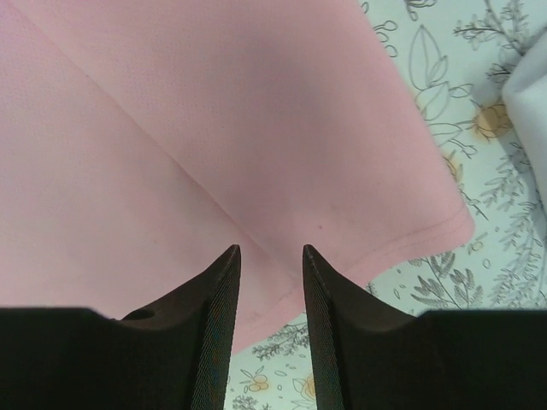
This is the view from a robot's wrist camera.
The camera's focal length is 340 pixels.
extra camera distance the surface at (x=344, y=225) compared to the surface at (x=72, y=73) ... 4.4 centimeters
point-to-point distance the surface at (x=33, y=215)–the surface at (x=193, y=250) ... 7.5 centimeters
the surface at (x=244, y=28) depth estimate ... 12.9 centimeters
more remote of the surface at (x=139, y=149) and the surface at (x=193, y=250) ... The surface at (x=193, y=250)
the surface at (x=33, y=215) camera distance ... 15.5 centimeters
